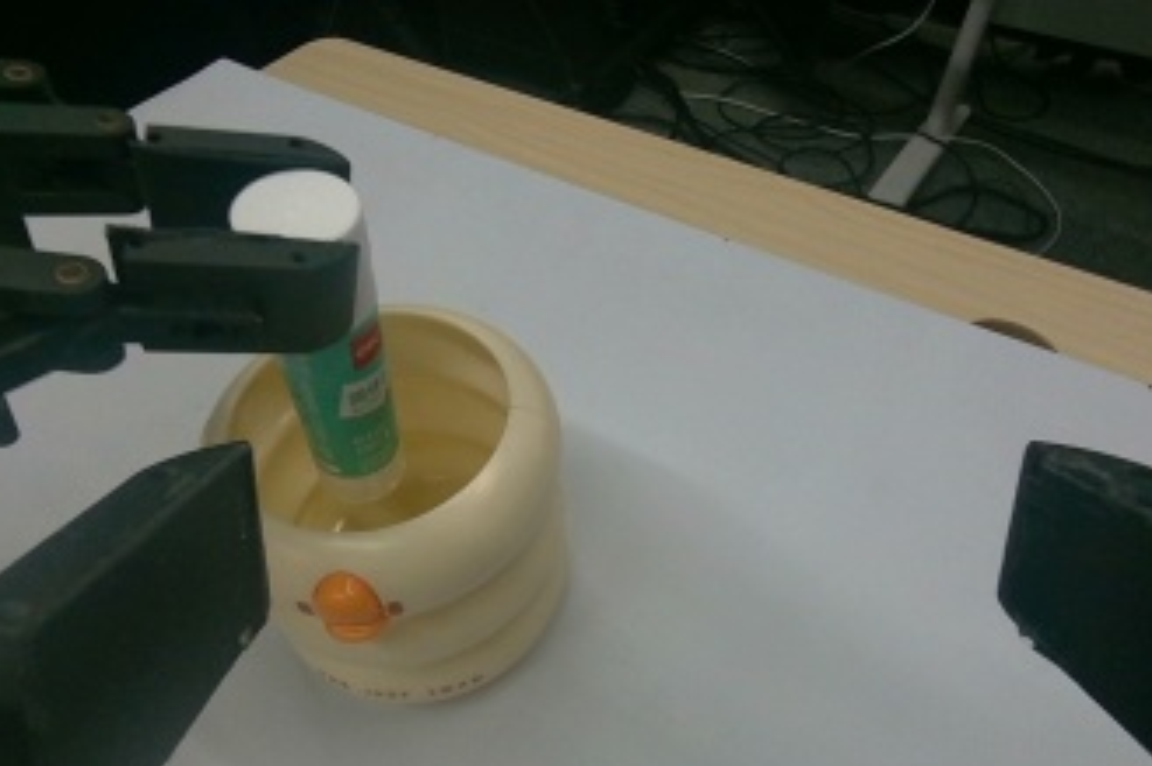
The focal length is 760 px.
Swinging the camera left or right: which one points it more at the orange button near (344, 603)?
left
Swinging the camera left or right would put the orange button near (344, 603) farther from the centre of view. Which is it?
right
